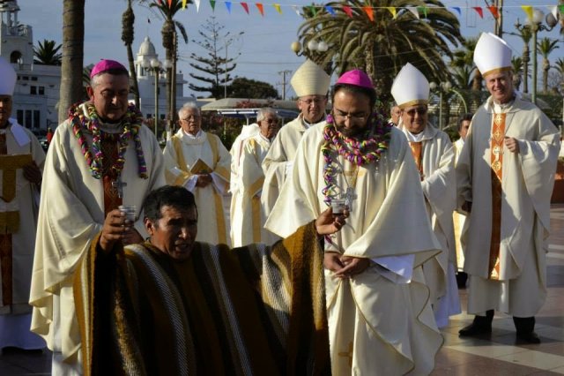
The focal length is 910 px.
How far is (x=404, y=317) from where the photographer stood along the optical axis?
5.12m

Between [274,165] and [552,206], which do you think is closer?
[274,165]

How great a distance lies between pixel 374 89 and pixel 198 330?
1.96m

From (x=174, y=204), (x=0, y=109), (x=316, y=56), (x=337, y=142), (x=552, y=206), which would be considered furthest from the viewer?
(x=316, y=56)

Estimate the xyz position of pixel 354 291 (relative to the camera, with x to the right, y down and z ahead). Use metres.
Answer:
(0.40, 0.57, 5.02)

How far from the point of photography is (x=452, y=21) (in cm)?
2992

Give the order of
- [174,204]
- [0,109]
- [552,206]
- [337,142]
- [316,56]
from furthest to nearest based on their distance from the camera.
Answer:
1. [316,56]
2. [552,206]
3. [0,109]
4. [337,142]
5. [174,204]

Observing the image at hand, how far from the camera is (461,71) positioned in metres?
52.7

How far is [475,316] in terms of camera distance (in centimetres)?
778

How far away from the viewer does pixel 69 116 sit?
5.44 m

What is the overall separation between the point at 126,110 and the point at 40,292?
1.20 m

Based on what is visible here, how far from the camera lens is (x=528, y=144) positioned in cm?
738

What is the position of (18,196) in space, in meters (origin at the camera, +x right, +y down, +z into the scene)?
(-2.08, 0.07, 7.19)

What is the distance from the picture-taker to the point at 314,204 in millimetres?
5191

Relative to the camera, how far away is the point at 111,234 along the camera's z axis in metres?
3.38

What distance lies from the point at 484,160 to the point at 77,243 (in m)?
3.83

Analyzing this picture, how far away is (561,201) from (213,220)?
1448cm

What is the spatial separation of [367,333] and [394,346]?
16 cm

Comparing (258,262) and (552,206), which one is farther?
(552,206)

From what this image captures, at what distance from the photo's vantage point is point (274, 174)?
7.95m

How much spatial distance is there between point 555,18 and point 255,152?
28.0 feet

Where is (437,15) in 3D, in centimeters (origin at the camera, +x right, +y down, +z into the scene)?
(510, -565, 2995)

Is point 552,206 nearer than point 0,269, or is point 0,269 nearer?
point 0,269
